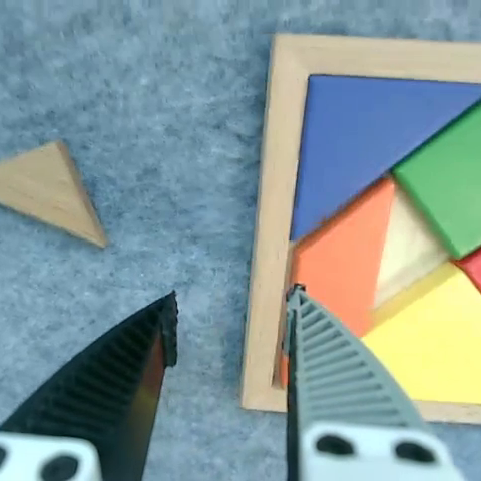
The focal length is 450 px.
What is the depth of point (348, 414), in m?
0.082
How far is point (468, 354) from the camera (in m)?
0.146
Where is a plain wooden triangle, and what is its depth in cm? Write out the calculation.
Position in the image: (37, 190)
Endpoints: (28, 215), (59, 142)
Apparent span = sqrt((59 - 28)^2 + (215 - 142)^2) = 79 px
Real span: about 2.4 cm
Distance from the camera = focal length * real span / apparent span = 450 * 2.4 / 79 = 13.7 cm
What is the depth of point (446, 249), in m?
0.142
